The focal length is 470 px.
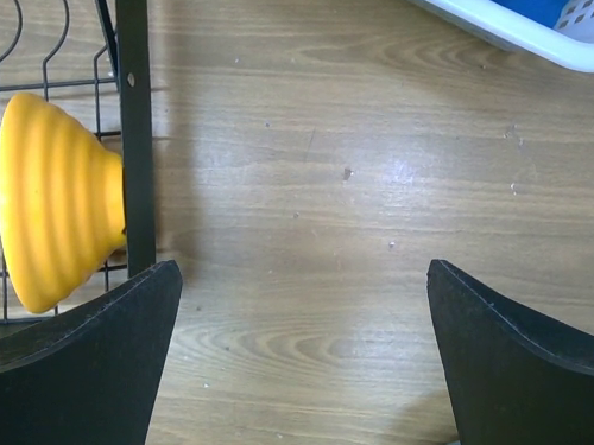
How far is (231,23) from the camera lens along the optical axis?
33.4 cm

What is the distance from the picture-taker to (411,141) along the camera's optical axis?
0.326 metres

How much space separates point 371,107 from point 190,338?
21.2cm

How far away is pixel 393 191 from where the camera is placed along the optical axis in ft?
1.078

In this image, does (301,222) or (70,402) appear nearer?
(70,402)

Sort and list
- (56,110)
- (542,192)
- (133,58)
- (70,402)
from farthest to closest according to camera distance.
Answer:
(542,192) → (133,58) → (56,110) → (70,402)

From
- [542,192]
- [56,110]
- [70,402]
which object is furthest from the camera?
[542,192]

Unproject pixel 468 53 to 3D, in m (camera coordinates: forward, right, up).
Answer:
(0.321, 0.122, 0.120)

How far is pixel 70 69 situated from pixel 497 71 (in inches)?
12.14

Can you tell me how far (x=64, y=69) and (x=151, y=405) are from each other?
300 millimetres

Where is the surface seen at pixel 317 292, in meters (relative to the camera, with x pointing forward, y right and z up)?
(0.336, 0.015, -0.050)

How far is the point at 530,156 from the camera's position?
320 millimetres

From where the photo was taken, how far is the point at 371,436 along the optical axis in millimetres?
336

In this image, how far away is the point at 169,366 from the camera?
0.346 metres

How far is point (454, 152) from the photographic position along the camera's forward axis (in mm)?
324

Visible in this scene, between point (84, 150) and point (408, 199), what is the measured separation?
0.208 meters

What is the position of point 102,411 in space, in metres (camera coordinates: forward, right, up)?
(0.100, -0.040, -0.039)

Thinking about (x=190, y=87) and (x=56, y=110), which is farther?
(x=190, y=87)

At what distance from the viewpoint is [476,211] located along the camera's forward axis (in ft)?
1.064

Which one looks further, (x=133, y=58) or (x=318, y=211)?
(x=318, y=211)

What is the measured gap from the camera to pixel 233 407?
1.127ft

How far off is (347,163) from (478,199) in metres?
0.096

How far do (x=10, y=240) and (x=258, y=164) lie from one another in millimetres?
163
